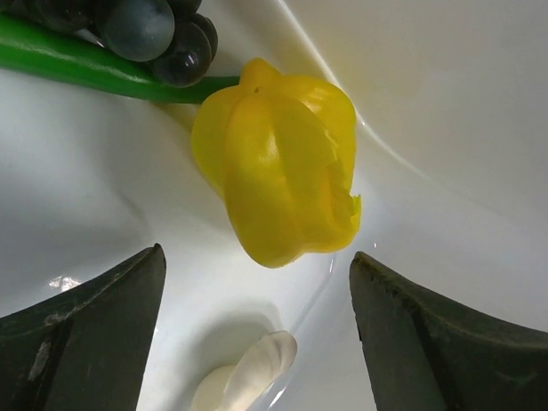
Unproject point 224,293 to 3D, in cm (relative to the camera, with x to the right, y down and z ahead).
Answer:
(-2.5, 4.4, 19.1)

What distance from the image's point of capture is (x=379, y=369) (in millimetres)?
113

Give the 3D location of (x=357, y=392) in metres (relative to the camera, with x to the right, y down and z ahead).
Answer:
(0.051, 0.114, 0.232)

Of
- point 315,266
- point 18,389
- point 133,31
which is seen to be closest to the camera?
point 18,389

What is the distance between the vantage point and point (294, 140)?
4.45 inches

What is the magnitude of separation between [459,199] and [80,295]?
153mm

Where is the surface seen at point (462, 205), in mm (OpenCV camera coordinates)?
(84, 0, 174)

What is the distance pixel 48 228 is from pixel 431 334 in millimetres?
123

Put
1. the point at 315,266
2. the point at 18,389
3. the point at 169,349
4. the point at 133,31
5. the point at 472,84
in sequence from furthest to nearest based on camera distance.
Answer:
the point at 315,266 → the point at 169,349 → the point at 472,84 → the point at 133,31 → the point at 18,389

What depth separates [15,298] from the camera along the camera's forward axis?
130 millimetres

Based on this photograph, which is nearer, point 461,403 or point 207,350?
point 461,403

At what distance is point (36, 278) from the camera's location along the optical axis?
13.3 cm

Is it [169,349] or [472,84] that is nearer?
[472,84]

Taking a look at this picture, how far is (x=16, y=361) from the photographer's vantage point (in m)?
0.06

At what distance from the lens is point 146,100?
134 millimetres

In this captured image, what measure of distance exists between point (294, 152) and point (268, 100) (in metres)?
0.02

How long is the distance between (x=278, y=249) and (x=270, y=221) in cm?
1.3

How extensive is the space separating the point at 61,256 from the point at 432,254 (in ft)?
0.64

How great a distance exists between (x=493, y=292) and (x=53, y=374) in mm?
210

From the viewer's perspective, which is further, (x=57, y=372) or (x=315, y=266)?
(x=315, y=266)

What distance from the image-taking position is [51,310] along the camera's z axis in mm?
86

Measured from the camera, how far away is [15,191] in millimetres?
119

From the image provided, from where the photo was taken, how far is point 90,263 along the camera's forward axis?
0.14 meters
